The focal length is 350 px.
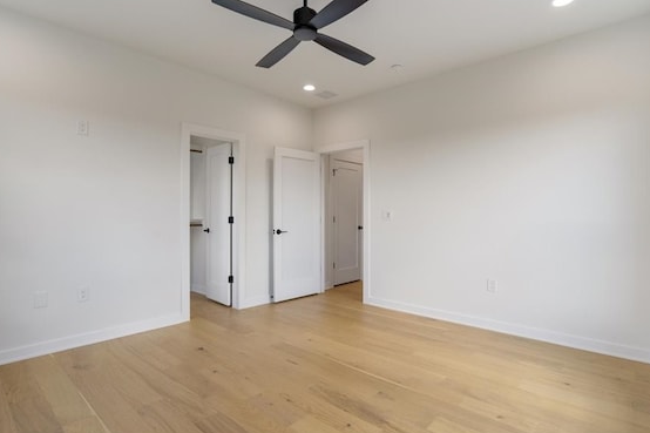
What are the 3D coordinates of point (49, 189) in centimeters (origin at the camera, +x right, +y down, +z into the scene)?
(-233, -23, 297)

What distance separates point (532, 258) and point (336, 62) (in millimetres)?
2771

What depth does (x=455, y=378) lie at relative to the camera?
2502 mm

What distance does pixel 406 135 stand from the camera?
4.22m

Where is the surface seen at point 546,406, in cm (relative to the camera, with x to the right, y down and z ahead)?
(136, 117, 213)

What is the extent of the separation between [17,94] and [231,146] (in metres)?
2.08

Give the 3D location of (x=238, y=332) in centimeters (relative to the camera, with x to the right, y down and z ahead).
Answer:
(-86, 115, 348)

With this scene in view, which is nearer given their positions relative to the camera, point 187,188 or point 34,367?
point 34,367

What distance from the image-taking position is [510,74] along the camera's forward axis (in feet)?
11.1

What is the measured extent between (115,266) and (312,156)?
9.37ft

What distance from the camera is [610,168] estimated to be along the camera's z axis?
285 centimetres

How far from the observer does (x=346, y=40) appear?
125 inches

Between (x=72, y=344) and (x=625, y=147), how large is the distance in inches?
196

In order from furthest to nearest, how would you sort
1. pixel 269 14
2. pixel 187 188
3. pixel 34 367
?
pixel 187 188, pixel 34 367, pixel 269 14

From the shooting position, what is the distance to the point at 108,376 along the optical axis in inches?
101

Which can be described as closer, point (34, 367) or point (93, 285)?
point (34, 367)

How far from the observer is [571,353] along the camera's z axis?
2.92 metres

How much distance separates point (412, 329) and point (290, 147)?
9.56 feet

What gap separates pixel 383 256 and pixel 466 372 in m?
1.99

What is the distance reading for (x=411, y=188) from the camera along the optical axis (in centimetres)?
417

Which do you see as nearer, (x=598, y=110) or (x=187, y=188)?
(x=598, y=110)

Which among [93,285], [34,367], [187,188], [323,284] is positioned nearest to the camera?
[34,367]

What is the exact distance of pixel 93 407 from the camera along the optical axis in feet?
7.04
